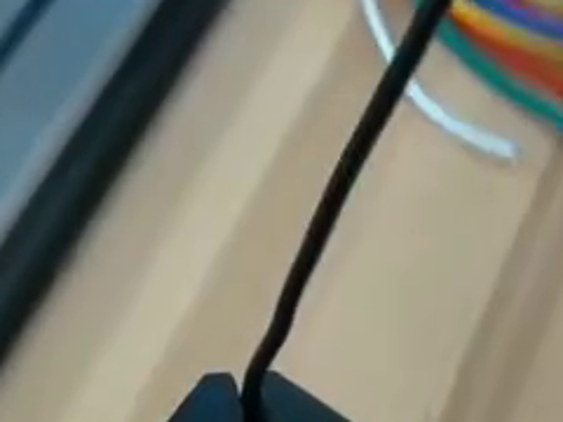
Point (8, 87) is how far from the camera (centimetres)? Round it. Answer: 159 cm
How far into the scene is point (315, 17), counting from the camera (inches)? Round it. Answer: 12 in
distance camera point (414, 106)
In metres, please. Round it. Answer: 0.28 m
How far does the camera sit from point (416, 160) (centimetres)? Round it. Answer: 26 cm
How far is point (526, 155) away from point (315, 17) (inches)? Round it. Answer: 4 in
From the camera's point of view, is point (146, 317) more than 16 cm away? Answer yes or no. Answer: yes
